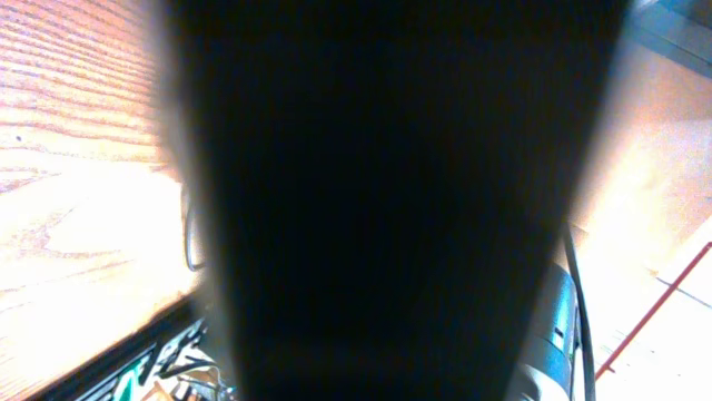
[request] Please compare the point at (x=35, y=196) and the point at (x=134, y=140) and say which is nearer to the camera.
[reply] the point at (x=35, y=196)
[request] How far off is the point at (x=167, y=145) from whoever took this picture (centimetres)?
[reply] about 24.6 cm
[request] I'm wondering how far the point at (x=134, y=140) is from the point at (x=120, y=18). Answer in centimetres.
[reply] about 7.4 cm
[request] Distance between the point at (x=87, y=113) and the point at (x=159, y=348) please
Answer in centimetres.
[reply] about 30.2 cm
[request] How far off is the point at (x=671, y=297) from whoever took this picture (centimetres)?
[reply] about 297.0 cm
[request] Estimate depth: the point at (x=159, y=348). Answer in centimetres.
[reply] about 38.6 cm
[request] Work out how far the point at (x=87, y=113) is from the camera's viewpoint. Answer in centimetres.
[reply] about 17.7 cm
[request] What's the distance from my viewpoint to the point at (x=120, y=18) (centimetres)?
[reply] about 16.5 cm
